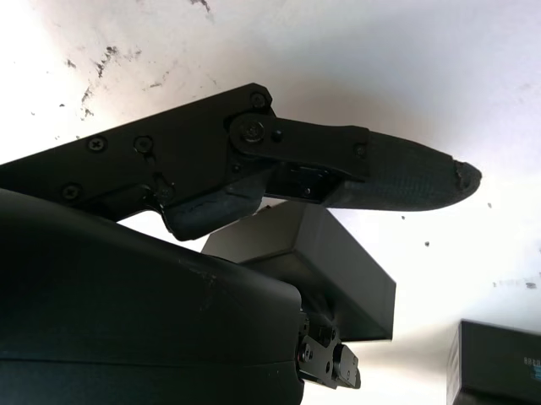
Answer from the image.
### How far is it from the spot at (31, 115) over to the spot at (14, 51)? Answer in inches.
Approximately 1.4 inches.

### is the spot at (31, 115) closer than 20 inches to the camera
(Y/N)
Y.

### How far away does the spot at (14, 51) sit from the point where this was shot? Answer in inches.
Approximately 6.0 inches.

